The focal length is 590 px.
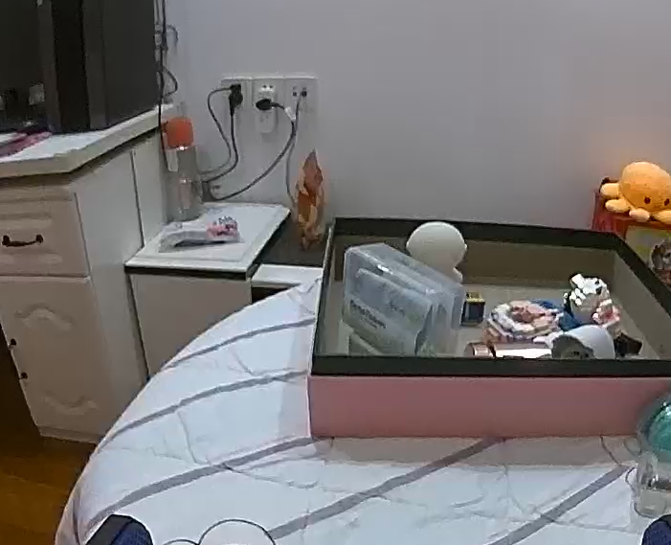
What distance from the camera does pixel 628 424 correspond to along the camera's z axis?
13.53 inches

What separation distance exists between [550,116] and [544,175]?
15.7 centimetres

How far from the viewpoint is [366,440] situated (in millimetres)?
352

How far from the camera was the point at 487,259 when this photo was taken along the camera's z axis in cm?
54.5

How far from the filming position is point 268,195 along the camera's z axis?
1.570m

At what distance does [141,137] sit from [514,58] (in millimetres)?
908

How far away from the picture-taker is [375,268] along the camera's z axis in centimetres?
39.0

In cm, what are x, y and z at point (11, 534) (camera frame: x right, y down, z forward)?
(-74.0, 55.0, 107.8)

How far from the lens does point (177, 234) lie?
4.562 ft

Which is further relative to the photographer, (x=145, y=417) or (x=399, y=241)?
(x=399, y=241)

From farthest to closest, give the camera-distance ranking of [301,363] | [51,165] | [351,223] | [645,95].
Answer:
[645,95] > [51,165] > [351,223] > [301,363]

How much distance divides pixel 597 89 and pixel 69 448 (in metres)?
1.599

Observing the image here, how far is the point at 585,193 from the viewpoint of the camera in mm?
1429

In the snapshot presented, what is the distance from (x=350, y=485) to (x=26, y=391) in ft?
4.195

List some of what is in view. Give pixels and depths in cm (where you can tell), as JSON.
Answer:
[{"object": "pink box", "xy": [474, 404], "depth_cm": 34.4}, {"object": "white figurine", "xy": [437, 246], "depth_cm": 48.3}, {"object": "clear plastic case", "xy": [402, 299]}]

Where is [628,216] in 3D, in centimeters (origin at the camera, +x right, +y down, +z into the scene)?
(65.6, -14.1, 121.7)

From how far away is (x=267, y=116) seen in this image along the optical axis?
148.3cm

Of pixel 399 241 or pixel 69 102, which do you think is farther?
pixel 69 102
